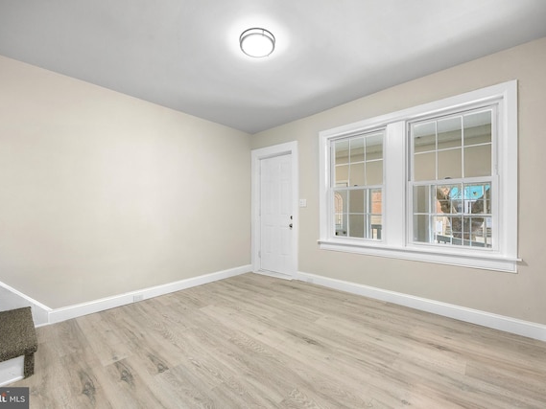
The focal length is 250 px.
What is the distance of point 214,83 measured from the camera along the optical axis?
9.46 ft

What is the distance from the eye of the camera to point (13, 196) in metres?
2.35

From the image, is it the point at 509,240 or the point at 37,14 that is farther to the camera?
the point at 509,240

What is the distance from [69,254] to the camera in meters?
2.67

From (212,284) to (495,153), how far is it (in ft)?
12.6

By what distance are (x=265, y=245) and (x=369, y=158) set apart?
91.7 inches

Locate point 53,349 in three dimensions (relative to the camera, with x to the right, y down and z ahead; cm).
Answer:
(-183, 121, 206)

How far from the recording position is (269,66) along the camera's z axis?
8.40 ft

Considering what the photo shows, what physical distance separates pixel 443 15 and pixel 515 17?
22.7 inches

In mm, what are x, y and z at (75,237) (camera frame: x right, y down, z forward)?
(-2154, 356, 2707)

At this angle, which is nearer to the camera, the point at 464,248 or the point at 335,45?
the point at 335,45

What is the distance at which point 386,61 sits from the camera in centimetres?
250

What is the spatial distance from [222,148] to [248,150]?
61cm

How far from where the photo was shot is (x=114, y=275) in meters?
3.00

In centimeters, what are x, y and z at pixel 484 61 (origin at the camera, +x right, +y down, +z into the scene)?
(203, -138, 245)

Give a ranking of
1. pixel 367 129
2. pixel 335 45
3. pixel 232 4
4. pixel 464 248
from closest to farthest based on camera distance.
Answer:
pixel 232 4 → pixel 335 45 → pixel 464 248 → pixel 367 129

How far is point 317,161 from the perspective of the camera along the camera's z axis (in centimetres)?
384

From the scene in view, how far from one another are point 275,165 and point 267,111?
106 cm

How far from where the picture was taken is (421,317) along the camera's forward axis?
8.71 ft

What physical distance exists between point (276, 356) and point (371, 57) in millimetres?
2812

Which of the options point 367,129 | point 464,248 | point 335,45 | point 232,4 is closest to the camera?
point 232,4

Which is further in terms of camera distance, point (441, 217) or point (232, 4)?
point (441, 217)

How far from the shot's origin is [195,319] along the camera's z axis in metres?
2.65
